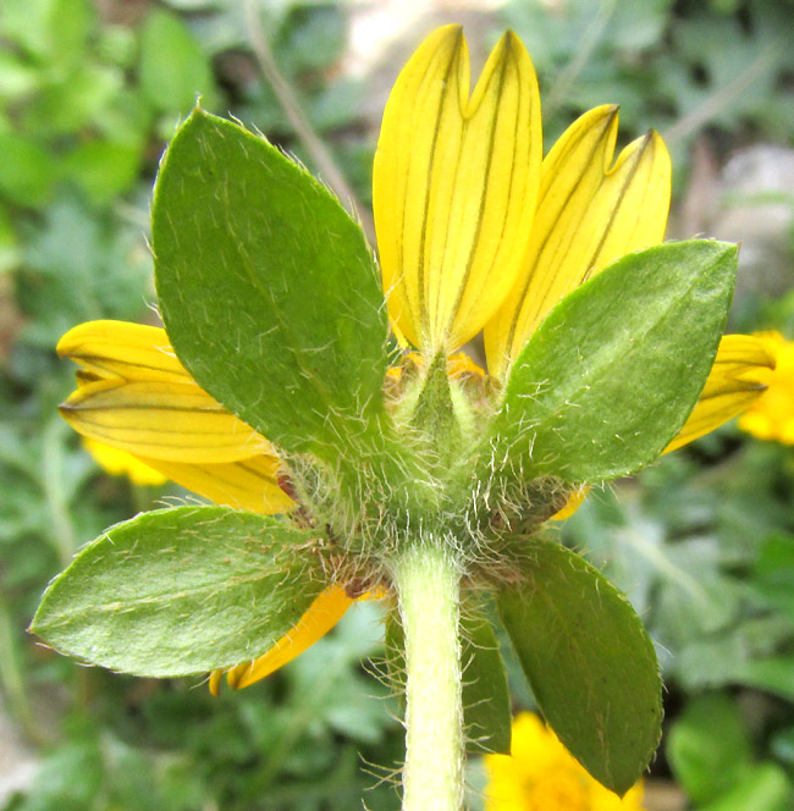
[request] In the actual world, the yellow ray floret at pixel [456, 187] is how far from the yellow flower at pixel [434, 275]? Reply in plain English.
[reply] Taking depth into account, the yellow ray floret at pixel [456, 187] and the yellow flower at pixel [434, 275] are 0.3 cm apart.
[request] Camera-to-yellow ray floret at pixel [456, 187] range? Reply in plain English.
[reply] The camera is separated from the yellow ray floret at pixel [456, 187] by 4.5 cm.
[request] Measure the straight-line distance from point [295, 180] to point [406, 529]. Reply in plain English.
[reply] The 3D distance between point [295, 180] and point [406, 529] comes to 1.2 cm.
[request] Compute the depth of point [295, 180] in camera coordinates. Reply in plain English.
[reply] The distance from the camera to point [295, 180] is 3.9 cm.
